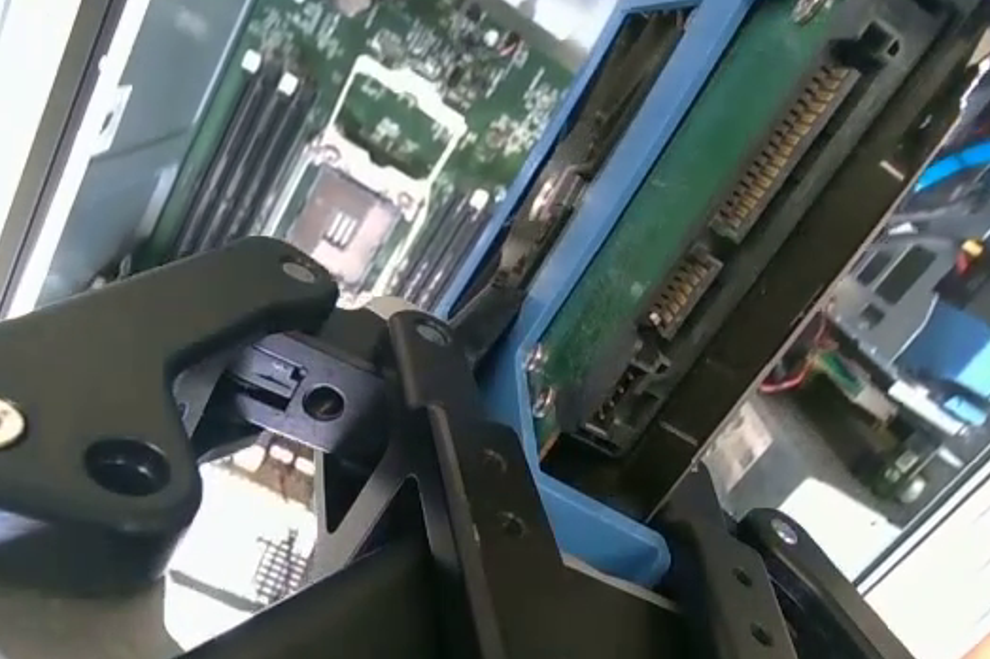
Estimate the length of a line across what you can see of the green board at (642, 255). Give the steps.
Physical size ≈ 6.8 cm
Endpoints: (555, 390), (795, 21)
Apparent size = sqrt((795 - 555)^2 + (390 - 21)^2) = 440 px
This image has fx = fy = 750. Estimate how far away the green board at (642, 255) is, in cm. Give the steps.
Depth = focal length * physical size / apparent size = 750 * 6.8 / 440 = 11.6 cm
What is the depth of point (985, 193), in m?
0.329
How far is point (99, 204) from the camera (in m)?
0.348
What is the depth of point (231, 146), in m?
0.422
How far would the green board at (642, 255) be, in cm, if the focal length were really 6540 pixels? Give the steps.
Depth = focal length * physical size / apparent size = 6540 * 6.8 / 440 = 101.1 cm
